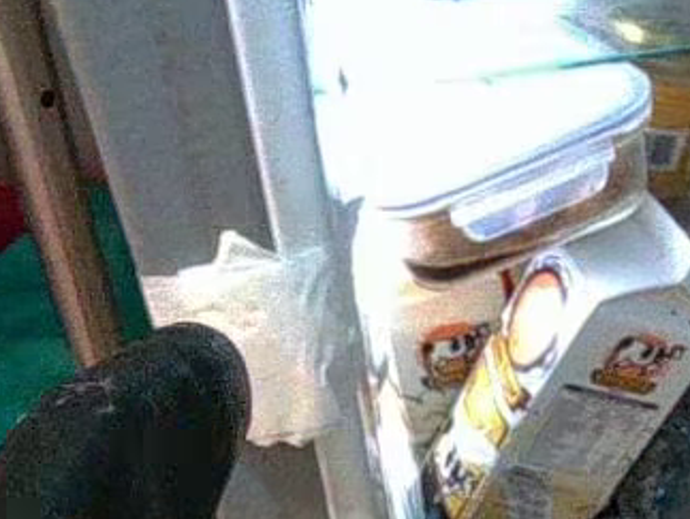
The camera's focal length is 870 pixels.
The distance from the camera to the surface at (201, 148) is 15 centimetres.
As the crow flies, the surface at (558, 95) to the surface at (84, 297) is 20 centimetres.
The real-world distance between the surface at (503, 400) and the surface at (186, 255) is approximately 28 centimetres.
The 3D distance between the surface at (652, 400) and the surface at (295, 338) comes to 27 centimetres.
